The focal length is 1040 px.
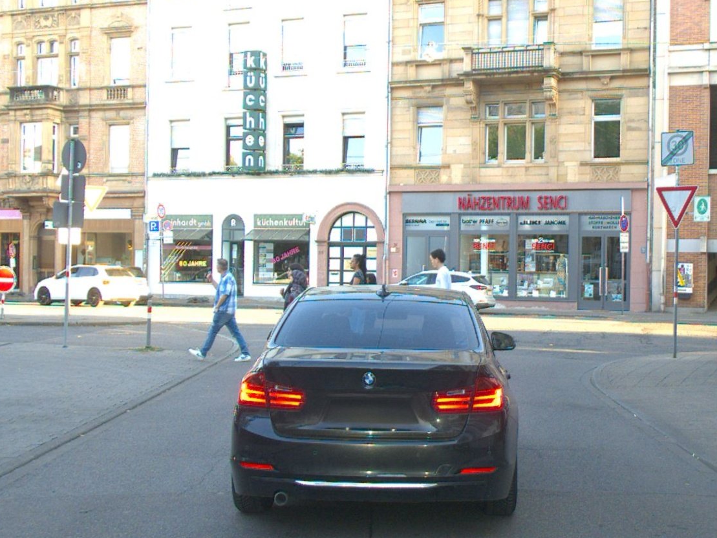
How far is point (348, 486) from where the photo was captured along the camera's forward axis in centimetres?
577

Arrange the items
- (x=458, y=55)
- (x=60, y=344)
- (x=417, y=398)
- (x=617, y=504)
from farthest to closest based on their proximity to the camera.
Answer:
(x=458, y=55) → (x=60, y=344) → (x=617, y=504) → (x=417, y=398)

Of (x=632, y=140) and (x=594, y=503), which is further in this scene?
(x=632, y=140)

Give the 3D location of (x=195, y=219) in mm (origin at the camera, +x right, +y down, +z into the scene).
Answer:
(-7105, -2075, 46661)

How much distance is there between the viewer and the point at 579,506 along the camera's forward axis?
22.6 feet

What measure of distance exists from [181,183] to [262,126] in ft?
16.6

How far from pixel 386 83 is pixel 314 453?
1494 inches

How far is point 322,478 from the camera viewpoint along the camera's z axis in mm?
5743

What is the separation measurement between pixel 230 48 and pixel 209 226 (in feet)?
24.4

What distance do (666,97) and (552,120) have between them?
439 centimetres

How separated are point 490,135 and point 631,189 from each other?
8.05 meters

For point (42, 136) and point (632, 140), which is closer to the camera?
point (632, 140)

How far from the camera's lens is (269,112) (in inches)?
1772

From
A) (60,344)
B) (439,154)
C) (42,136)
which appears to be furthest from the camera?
(42,136)

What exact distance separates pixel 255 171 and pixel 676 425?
35.6 m

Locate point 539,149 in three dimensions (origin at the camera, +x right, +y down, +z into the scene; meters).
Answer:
(8.01, -5.06, 45.79)

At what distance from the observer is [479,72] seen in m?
39.9

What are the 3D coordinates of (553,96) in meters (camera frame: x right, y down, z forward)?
(7.32, -6.18, 38.86)

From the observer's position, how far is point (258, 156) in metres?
44.2

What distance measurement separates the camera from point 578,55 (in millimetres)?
39301

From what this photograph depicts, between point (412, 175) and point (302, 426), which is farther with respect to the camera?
point (412, 175)

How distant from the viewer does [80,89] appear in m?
49.3

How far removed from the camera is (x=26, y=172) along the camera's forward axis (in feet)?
163
